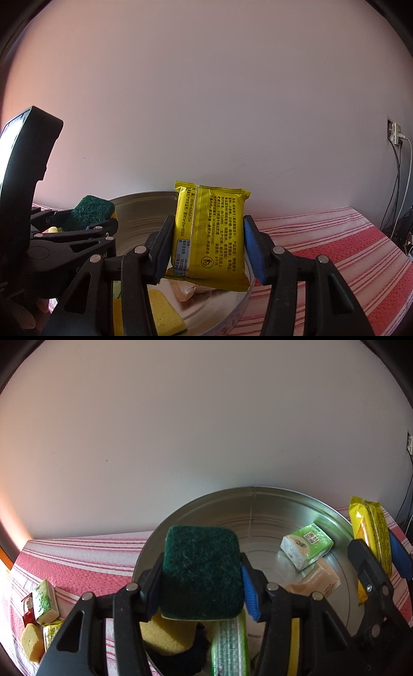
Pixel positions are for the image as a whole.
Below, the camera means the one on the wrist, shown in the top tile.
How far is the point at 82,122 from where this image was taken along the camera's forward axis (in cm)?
25.0

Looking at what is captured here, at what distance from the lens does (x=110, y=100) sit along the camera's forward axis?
240 mm

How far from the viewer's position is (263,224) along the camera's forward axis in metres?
0.289

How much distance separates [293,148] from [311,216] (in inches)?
6.32

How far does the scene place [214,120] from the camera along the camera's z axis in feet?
0.850

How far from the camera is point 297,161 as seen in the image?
28.4cm

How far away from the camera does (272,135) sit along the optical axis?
0.267 m

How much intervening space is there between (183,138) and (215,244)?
21.4 cm

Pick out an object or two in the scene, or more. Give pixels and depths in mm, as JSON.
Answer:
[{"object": "yellow packet", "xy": [210, 234], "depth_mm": 96}]

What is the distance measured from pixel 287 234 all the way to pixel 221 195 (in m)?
0.213

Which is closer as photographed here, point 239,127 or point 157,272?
point 157,272

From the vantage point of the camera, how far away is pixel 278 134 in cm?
26.6

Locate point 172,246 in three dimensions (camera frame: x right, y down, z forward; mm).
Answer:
(-21, 42, 89)

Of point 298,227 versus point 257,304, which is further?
point 298,227

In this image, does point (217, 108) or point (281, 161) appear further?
point (281, 161)

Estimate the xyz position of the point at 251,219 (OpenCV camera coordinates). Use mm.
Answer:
(30, 29, 105)

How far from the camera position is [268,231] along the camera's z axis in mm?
267

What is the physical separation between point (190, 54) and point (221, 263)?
0.985 ft
